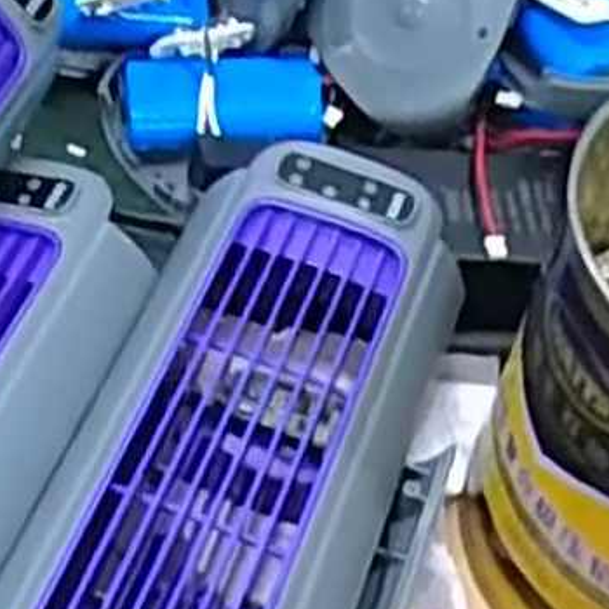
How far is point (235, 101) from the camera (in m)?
0.453
